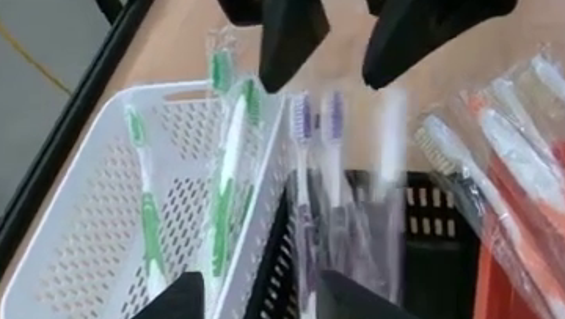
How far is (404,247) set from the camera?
316 millimetres

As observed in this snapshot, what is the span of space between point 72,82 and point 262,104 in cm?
211.9

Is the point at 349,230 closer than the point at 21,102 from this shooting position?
Yes

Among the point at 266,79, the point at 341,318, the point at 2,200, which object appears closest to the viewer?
the point at 341,318

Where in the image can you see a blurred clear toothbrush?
[391,132]

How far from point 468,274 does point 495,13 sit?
14.4 cm

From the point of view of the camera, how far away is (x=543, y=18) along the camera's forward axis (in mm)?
404

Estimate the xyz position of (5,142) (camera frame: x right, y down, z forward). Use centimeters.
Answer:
(-120.3, -8.0, 207.5)

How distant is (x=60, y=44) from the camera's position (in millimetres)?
2468

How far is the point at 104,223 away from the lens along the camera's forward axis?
35.4cm

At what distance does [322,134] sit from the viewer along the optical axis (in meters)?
0.285

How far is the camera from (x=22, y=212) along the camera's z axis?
43.2cm

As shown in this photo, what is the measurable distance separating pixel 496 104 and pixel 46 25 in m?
2.841

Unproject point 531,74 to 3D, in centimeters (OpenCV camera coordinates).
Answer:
(12.5, -4.3, 28.4)

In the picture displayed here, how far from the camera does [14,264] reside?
412 mm

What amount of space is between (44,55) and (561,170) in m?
2.613

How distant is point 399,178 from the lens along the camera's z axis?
288 mm

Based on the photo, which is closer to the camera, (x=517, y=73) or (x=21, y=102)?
(x=517, y=73)
